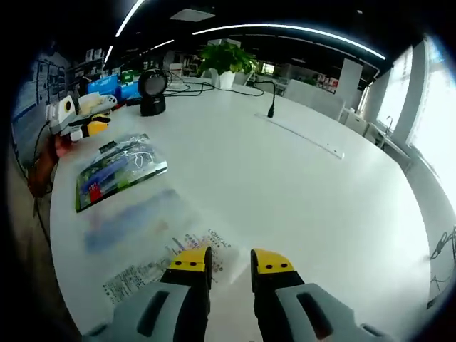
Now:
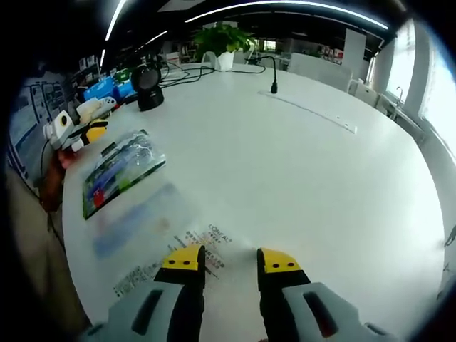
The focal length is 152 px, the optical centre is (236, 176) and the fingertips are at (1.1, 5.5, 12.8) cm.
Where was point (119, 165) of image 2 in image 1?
[119, 164]
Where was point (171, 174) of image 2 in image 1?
[171, 180]
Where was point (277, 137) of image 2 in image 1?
[271, 158]
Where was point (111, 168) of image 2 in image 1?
[110, 165]
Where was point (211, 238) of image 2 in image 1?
[210, 241]
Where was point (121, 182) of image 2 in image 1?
[120, 181]
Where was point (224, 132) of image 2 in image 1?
[221, 148]
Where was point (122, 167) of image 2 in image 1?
[122, 166]
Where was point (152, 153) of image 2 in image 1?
[153, 158]
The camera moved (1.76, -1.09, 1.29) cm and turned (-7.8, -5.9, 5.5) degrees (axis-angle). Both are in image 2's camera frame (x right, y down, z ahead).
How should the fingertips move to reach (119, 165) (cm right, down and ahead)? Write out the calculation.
Same point in image 1: (119, 164)
Lens distortion: too large to triangulate
Depth by eye ≈ 17.2 cm
Right of the camera ≈ -17.2 cm
Down from the camera ≈ -1.5 cm
Offset = (right, down, depth) - fingertips = (-17.2, -1.5, 17.2) - (1.1, 5.5, 12.8) = (-18.3, -7.0, 4.4) cm
If I closed now, would that point be between the fingertips? no
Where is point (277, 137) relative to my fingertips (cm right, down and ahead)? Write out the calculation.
Same point in image 1: (271, 158)
Lens distortion: small
Corrected for the turn = (271, 158) rotated by (7.8, 5.9, -5.5) degrees = (286, 131)
Disparity in x = 286 - 277 = 9 px, too small to triangulate
Depth by eye ≈ 23.4 cm
Right of the camera ≈ 6.6 cm
Down from the camera ≈ -6.2 cm
Offset = (right, down, depth) - fingertips = (6.6, -6.2, 23.4) - (1.1, 5.5, 12.8) = (5.5, -11.7, 10.6) cm
If I closed now, would that point be between the fingertips? no
